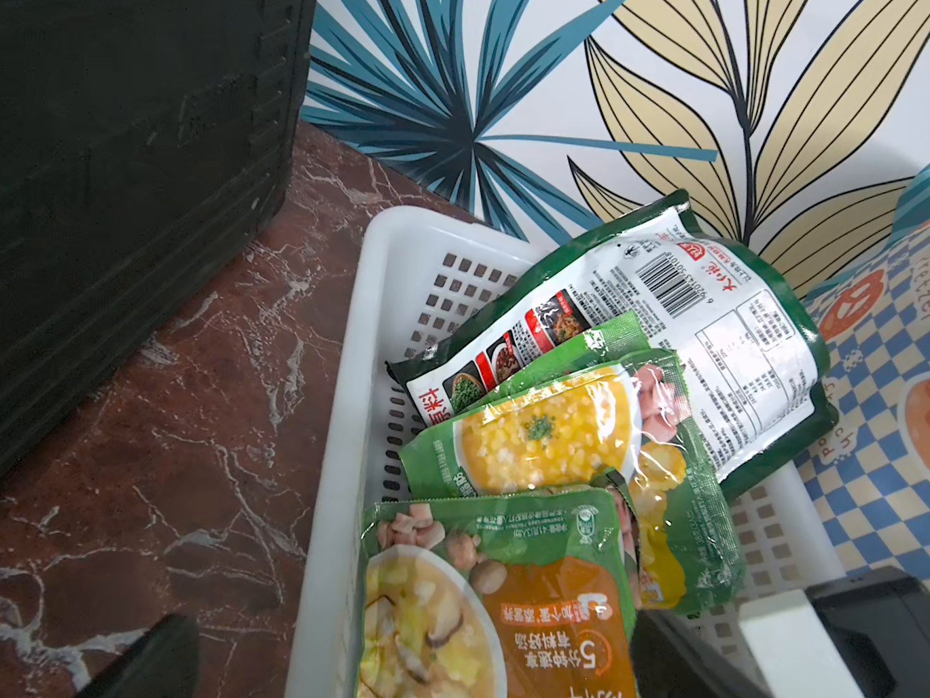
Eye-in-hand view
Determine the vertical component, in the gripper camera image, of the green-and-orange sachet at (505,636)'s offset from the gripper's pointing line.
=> Jog 9.8 centimeters down.
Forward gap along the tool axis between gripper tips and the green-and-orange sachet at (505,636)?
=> Around 6.6 centimeters forward.
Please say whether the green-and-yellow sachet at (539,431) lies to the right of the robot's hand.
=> yes
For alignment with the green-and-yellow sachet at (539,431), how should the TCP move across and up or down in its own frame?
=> The gripper should go 6.6 centimeters right and 4.9 centimeters down.
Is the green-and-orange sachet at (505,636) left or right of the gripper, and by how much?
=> It's 4.0 centimeters right.
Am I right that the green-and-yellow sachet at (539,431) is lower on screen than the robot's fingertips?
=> No.
